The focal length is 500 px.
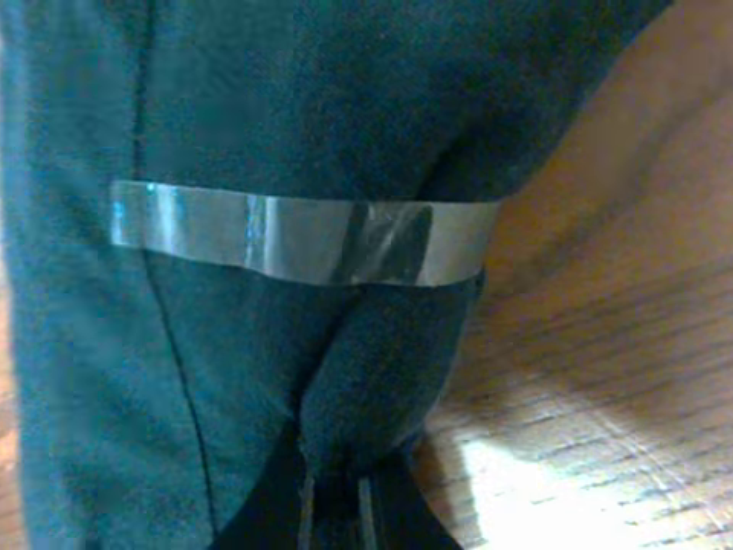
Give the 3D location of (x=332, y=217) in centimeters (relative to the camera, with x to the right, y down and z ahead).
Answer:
(-0.7, -1.1, 9.7)

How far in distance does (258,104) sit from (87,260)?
0.209 feet

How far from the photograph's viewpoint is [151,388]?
0.12 meters

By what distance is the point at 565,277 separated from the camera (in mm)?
99

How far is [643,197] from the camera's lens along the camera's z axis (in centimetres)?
9.4

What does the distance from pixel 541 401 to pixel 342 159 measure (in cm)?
6.3

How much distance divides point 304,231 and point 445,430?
0.174 feet

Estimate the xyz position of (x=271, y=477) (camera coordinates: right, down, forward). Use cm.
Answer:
(-1.3, 2.8, 6.8)

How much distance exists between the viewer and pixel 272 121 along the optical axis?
0.10 meters

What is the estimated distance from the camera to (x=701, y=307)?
93mm

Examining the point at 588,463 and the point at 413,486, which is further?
the point at 588,463

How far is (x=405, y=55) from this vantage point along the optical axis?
0.297ft

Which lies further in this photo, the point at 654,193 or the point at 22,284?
the point at 22,284

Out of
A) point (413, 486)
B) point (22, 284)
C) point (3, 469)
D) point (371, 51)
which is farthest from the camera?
point (3, 469)

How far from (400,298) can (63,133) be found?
4.02 inches

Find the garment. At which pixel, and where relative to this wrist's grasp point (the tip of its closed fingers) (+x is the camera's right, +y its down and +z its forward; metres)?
[266,138], offset (-0.015, -0.063, 0.008)

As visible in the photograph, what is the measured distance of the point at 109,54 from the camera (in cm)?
12.0

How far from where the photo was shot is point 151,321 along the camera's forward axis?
0.12m
